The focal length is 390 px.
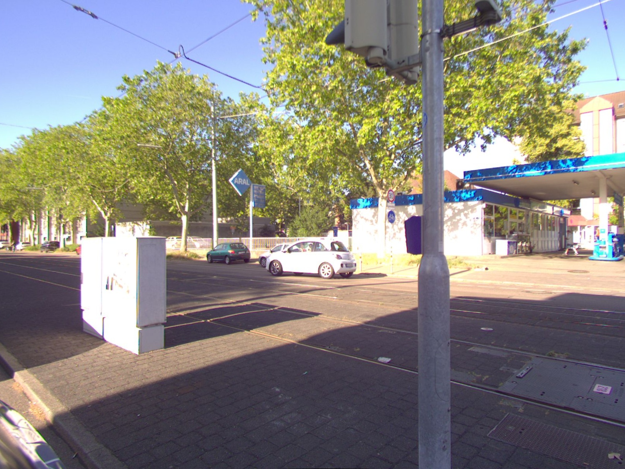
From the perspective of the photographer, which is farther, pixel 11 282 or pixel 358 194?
pixel 358 194

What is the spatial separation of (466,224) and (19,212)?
68089mm

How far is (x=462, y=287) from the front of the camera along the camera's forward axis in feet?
39.3

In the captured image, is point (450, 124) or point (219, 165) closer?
point (450, 124)

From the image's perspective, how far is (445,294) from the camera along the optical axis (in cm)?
967

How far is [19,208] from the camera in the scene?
197 feet

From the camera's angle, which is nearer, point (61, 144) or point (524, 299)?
point (524, 299)

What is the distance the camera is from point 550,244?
34463 millimetres

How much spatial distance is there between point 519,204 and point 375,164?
1115 cm

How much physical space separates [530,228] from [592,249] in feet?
58.2

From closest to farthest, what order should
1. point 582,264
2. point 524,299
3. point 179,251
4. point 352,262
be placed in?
point 524,299 < point 352,262 < point 582,264 < point 179,251

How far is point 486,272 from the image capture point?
16.3m

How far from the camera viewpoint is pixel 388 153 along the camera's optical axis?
21.8 meters

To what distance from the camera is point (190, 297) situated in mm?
9629

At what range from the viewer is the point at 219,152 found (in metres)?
33.6

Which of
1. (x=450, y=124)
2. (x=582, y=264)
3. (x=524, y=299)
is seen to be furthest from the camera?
(x=582, y=264)

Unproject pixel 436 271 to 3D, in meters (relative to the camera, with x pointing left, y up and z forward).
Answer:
(-5.64, -1.63, 17.47)

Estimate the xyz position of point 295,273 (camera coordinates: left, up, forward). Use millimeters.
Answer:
(618, -1442, 14923)

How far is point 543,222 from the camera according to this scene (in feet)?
108

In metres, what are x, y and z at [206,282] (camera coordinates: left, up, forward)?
(3.48, -1.54, 13.07)

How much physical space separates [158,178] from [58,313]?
25.9m

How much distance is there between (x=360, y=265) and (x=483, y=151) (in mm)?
10734

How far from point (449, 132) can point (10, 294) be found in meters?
12.7
